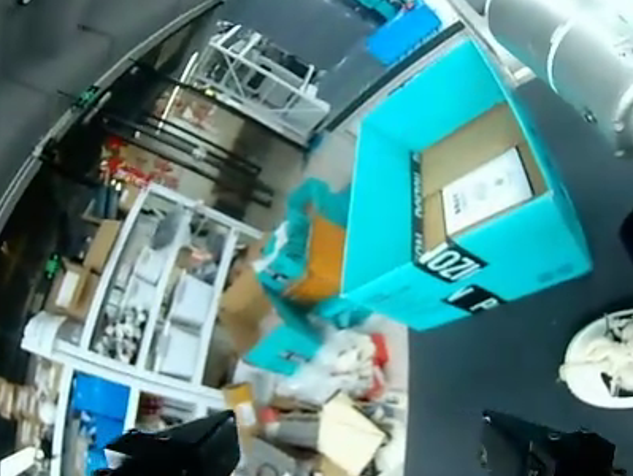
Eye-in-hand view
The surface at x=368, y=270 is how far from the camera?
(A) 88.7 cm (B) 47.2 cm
(B)

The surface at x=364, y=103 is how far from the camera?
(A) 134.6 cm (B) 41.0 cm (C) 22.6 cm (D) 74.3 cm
(A)

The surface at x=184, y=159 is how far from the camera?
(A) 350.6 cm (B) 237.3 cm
(B)

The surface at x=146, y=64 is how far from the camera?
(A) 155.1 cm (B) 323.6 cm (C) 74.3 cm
(B)

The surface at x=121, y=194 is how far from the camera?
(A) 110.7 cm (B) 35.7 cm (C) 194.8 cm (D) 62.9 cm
(C)

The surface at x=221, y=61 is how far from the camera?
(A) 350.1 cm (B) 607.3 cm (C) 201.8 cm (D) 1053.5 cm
(A)

